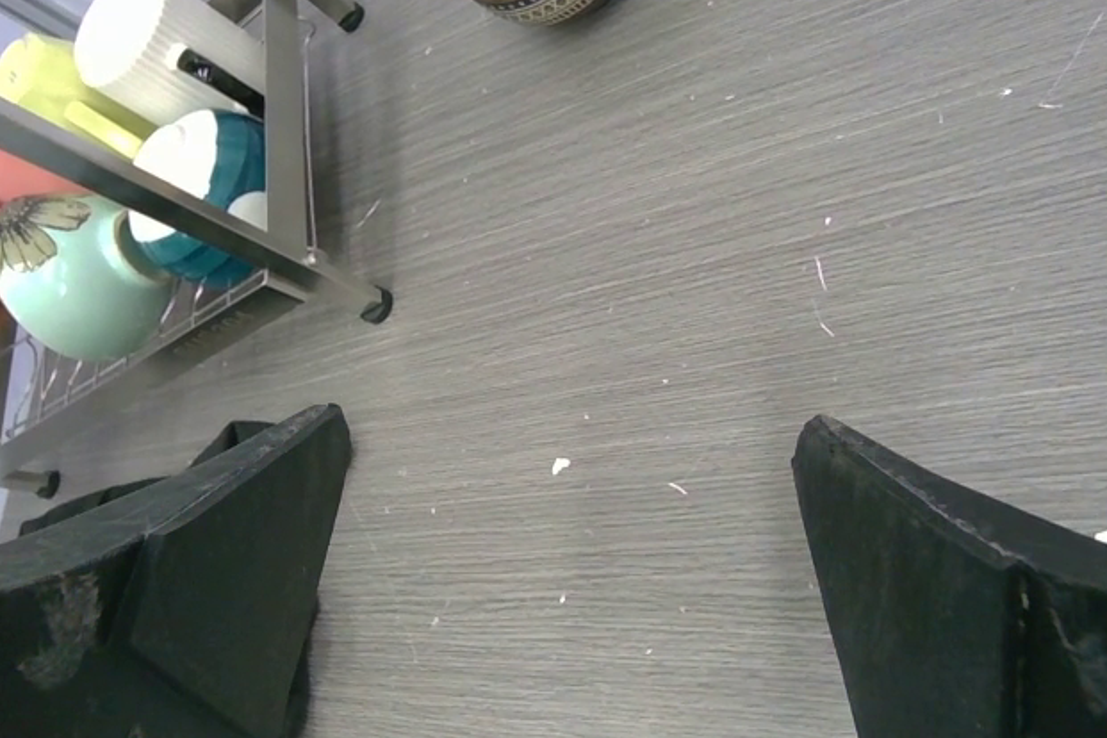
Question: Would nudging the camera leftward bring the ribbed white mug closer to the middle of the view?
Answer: yes

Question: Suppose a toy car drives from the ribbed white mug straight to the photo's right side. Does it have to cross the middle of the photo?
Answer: yes

